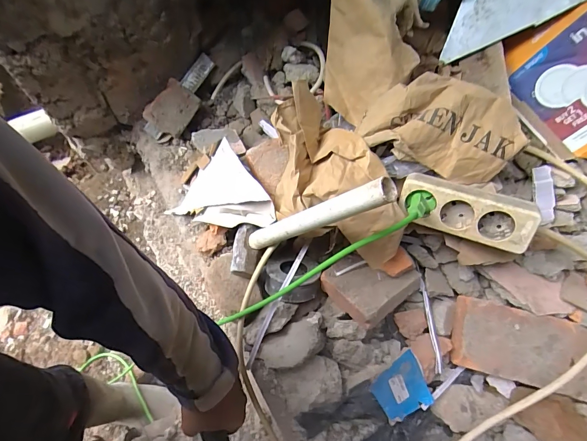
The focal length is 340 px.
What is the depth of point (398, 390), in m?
0.470
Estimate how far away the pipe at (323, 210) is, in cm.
41.6
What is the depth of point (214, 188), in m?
0.535
